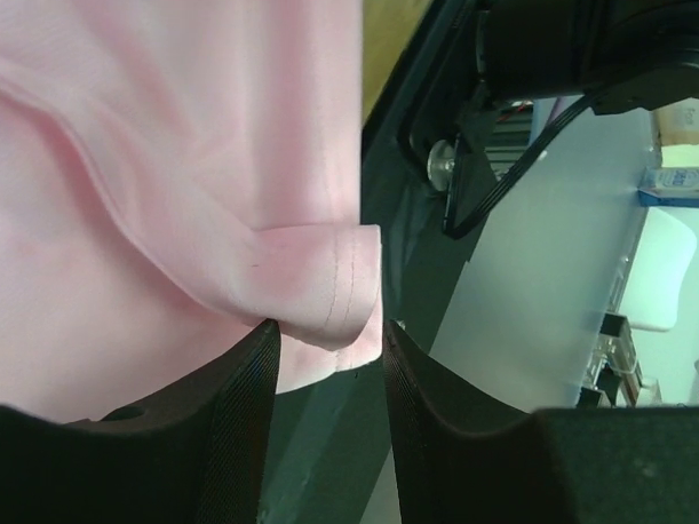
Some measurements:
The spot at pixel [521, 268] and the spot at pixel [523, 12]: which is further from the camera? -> spot at pixel [521, 268]
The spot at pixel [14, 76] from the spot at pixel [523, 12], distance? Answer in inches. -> 9.3
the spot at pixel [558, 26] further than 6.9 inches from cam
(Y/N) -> Y
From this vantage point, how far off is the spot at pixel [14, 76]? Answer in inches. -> 4.6
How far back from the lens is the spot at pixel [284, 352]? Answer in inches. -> 7.2
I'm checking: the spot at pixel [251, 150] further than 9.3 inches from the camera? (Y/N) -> N
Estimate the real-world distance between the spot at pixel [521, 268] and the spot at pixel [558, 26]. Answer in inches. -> 8.0
